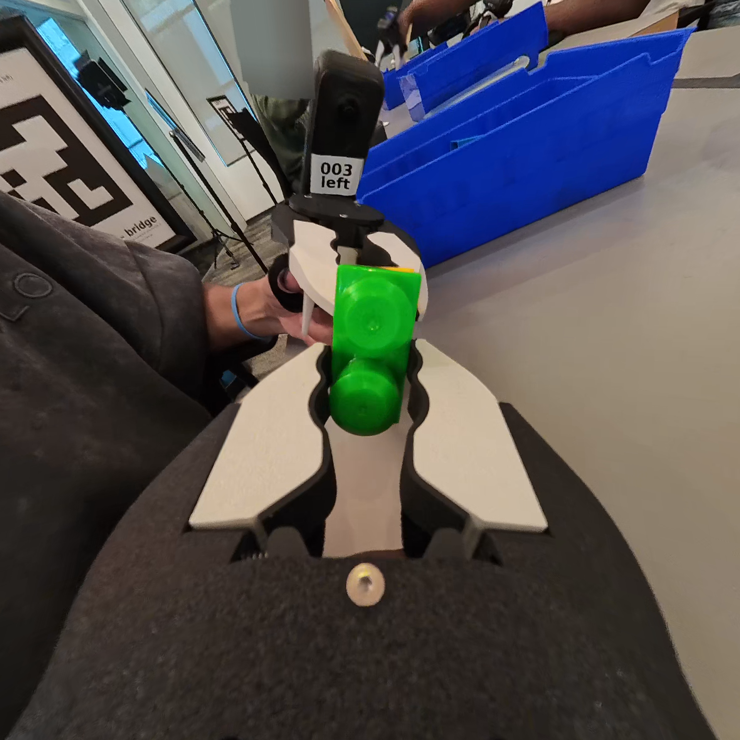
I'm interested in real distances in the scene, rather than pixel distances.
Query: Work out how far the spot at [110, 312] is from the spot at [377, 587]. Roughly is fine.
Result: 39 cm.
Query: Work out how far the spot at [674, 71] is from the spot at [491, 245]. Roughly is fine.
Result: 18 cm.
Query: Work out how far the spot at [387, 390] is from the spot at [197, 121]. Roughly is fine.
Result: 563 cm.
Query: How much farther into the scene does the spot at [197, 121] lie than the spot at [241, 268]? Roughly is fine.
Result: 70 cm.
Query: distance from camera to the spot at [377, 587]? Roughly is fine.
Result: 5 cm.
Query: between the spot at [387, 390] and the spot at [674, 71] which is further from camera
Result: The spot at [674, 71].
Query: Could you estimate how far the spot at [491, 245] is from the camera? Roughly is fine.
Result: 34 cm.
